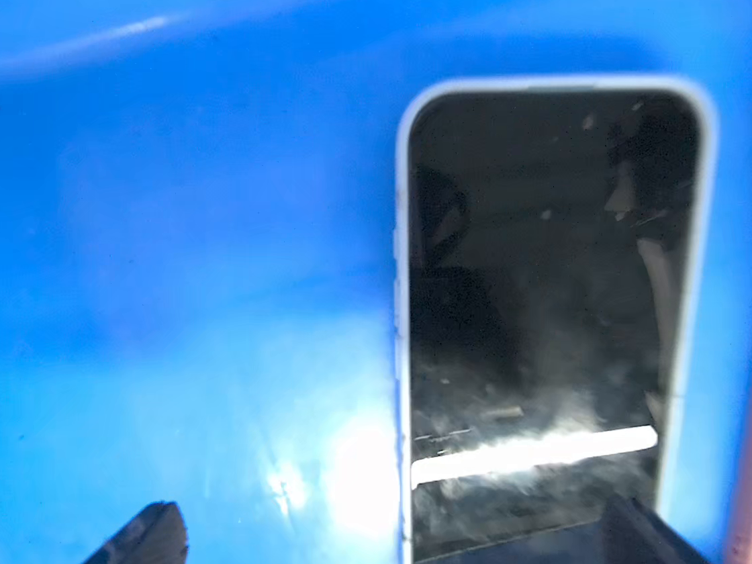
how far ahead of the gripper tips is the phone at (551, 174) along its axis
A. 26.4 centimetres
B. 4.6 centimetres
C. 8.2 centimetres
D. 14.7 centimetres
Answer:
B
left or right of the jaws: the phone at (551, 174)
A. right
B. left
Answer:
A
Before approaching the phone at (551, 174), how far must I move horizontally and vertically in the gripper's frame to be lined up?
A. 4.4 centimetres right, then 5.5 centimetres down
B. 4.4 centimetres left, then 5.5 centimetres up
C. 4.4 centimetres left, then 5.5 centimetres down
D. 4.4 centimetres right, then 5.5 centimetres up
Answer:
D
